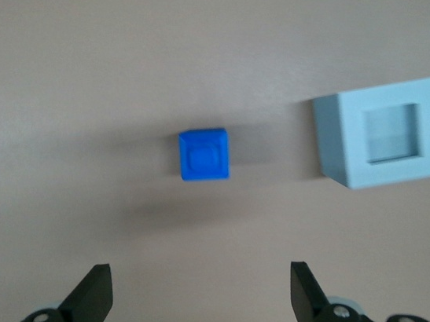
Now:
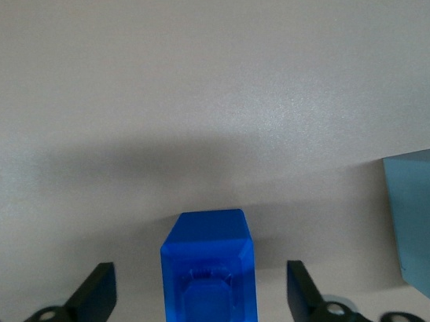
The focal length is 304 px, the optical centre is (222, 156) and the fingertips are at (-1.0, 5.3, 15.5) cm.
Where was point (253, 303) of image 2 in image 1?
[226, 165]
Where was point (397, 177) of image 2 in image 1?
[317, 108]
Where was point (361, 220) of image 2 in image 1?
[297, 136]
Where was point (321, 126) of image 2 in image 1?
[274, 78]
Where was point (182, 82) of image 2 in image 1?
[188, 46]
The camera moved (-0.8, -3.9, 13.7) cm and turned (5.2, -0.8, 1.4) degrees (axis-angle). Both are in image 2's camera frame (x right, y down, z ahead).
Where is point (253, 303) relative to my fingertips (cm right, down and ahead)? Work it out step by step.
In image 1: (226, 165)
Lens distortion: small
Corrected for the turn = (226, 165) rotated by (-5.2, 0.8, -1.4) degrees = (231, 193)
Shift in y = 193 - 303 = -110 px
Pixels from centre = 193 - 156 = 37 px
Depth = (focal length * move down - pixels from centre * move ahead) / shift = (304 * (-3.9) - 37 * 13.7) / (-110) = (-1185.6 - 506.9) / (-110) = -1692.5 / (-110) = 15.4 cm
Right of the camera = (x - centre x) * depth / focal length = (253 - 222) * 15.4 / 304 = 1.6 cm
Down from the camera = (y - centre y) * depth / focal length = (303 - 156) * 15.4 / 304 = 7.4 cm
Offset = (right, down, depth) - fingertips = (1.6, 7.4, 15.4) - (-1.0, 5.3, 15.5) = (2.6, 2.1, -0.1) cm
Would closing now pinch that exact spot? no
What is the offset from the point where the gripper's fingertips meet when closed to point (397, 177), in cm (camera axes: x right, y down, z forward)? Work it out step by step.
In image 1: (317, 108)
Lens distortion: small
Corrected for the turn = (317, 108) rotated by (-5.2, 0.8, -1.4) degrees = (320, 133)
Shift in x = 320 - 397 = -77 px
Pixels from centre = 320 - 222 = 98 px
Depth = (focal length * move right - pixels from centre * move ahead) / shift = (304 * (-0.8) - 98 * 13.7) / (-77) = (-243.2 - 1342.6) / (-77) = -1585.8 / (-77) = 20.6 cm
Right of the camera = (x - centre x) * depth / focal length = (397 - 222) * 20.6 / 304 = 11.9 cm
Down from the camera = (y - centre y) * depth / focal length = (177 - 156) * 20.6 / 304 = 1.4 cm
Offset = (right, down, depth) - fingertips = (11.9, 1.4, 20.6) - (-1.0, 5.3, 15.5) = (12.9, -3.9, 5.1) cm
Would closing now pinch that exact spot? no
